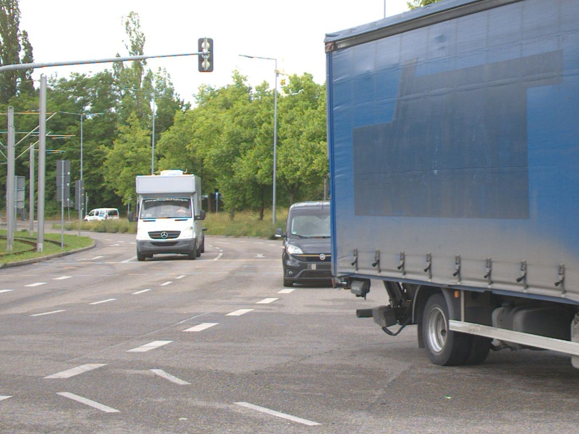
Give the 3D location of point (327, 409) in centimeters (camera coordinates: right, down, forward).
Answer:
(32, 159, 1214)

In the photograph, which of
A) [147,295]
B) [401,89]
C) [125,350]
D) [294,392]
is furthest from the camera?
[147,295]

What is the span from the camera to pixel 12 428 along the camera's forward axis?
1105cm

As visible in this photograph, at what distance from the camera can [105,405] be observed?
1238 cm

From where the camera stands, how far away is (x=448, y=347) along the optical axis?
15233mm

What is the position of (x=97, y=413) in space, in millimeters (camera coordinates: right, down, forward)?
(-1557, 1584, 11817)

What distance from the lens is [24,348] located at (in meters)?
18.3

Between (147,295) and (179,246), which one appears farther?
(179,246)

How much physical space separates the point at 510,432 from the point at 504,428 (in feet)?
0.69

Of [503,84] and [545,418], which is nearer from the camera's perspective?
[545,418]

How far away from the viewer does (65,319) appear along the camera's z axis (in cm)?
2317

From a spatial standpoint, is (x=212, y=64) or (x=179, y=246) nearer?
(x=212, y=64)

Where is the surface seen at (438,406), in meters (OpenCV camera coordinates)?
(1.24, 1.57, 12.11)

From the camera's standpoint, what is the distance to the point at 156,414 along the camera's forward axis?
11.8m

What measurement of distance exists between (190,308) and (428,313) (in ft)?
31.7

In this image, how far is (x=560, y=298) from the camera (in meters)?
12.5

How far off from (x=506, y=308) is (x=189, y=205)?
37.2 m

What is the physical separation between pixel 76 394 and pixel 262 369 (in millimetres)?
2729

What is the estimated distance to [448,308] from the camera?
1507cm

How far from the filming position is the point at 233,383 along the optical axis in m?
14.0

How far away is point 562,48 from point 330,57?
5655mm

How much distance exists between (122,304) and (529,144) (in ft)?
48.8

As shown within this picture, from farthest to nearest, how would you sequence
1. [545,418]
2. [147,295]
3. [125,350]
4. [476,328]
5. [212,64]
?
[212,64], [147,295], [125,350], [476,328], [545,418]
